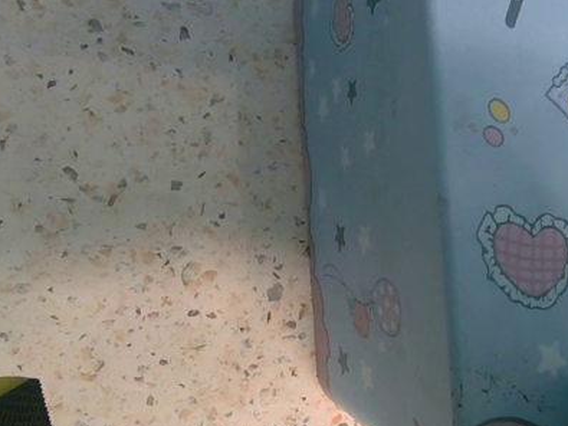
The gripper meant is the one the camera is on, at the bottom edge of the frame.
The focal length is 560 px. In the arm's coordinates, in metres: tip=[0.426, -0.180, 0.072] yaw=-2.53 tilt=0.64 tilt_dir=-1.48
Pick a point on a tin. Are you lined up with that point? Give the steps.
Tin: pixel (539, 146)
Going straight down, the gripper lands at: (240, 347)
Offset right in the image ~ 0.031 m
Offset up in the image ~ 0.043 m
Image right, in the arm's axes = (cos(yaw), sin(yaw)) = (cos(-2.53), sin(-2.53)) = (-0.819, -0.574)
Image up, in the arm's axes = (-sin(yaw), cos(yaw)) = (0.574, -0.819)
Move = offset right * image right + offset up * image up = 0.031 * (-0.819, -0.574) + 0.043 * (0.574, -0.819) = (-0.001, -0.053) m
New position = tip + move = (0.426, -0.180) + (-0.001, -0.053) = (0.425, -0.233) m
Distance to move = sqrt((-0.001)**2 + (-0.053)**2) = 0.053 m
Lined up (within 0.02 m)? 0.053 >= 0.02, so no
